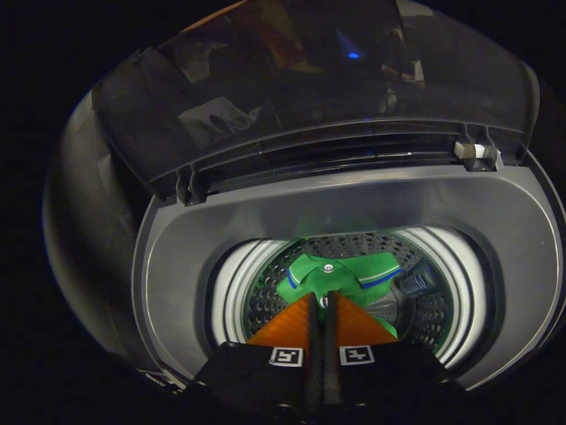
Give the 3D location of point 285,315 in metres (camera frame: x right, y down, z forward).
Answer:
(-0.002, 0.074, 0.103)

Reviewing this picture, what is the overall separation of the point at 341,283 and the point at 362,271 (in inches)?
0.81

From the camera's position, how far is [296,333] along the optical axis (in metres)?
0.08

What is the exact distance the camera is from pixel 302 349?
6.4 centimetres

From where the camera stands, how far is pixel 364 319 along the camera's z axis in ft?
0.29

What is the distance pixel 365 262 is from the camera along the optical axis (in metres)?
0.14

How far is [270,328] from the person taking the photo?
8.8 centimetres

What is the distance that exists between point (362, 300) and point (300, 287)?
0.05m

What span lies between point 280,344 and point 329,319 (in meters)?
0.04

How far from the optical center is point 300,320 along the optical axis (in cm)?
9.6

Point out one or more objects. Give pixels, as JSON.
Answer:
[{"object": "washing machine drum", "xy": [441, 295]}, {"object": "small blue light", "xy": [353, 55]}]

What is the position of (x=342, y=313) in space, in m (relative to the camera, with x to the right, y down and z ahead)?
(0.033, 0.072, 0.098)

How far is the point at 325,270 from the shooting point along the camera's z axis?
145mm

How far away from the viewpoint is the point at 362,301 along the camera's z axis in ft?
0.40
